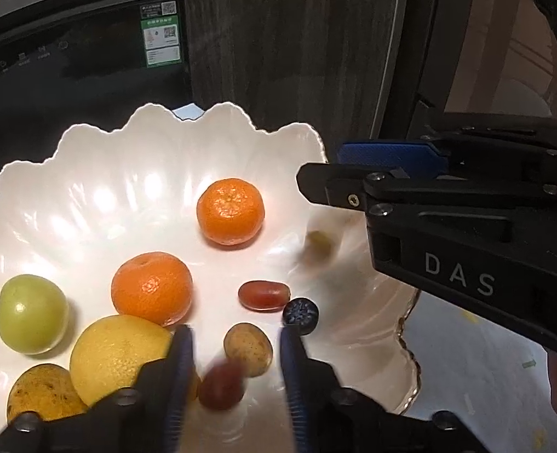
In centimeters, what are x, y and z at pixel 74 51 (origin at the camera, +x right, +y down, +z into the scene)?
(-23.5, -21.7, 31.0)

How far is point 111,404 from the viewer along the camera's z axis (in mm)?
62

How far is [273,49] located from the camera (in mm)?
413

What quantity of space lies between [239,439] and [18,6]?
45.9 cm

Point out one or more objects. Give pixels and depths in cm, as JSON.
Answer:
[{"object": "dark red fruit", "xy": [221, 386], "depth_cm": 14.9}, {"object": "yellow citrus", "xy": [120, 359], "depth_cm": 12.0}, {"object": "white scalloped bowl", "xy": [131, 183], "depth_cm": 24.1}, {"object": "green fruit", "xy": [32, 313], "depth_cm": 14.0}]

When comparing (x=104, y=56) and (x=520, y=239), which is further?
(x=104, y=56)

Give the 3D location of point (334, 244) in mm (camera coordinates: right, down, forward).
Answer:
(35, 11, 208)

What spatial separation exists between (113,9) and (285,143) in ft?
0.91

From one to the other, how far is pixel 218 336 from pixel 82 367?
8.5 centimetres

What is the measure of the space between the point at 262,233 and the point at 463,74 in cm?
40.5

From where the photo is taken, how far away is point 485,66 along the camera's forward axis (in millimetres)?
404

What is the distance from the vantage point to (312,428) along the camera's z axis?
2.66 inches

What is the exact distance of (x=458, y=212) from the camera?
0.258 ft

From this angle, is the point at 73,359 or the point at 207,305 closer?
the point at 73,359

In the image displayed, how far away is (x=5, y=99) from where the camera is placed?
301 mm

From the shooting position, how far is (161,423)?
6.3cm

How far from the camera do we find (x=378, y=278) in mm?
173
